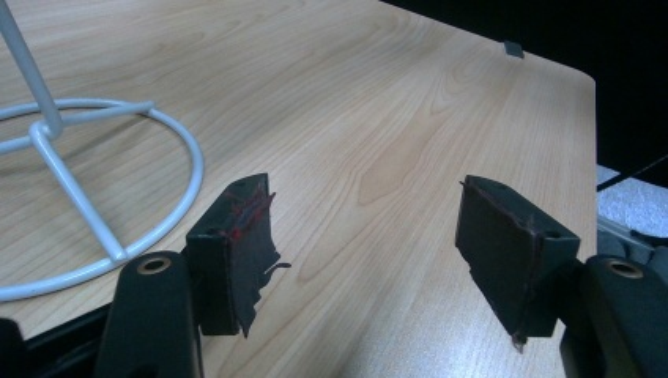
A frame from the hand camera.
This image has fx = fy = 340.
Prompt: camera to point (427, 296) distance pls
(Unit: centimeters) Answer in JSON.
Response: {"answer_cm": 15.7}

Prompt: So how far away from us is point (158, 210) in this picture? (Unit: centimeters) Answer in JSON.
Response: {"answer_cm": 16.6}

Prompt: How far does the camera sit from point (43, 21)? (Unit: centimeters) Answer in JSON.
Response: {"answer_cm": 28.6}

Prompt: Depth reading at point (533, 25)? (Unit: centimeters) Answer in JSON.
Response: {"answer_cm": 101.8}

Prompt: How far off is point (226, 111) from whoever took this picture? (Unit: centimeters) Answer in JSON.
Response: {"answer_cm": 23.4}

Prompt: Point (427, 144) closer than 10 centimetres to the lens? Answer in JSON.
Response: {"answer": false}

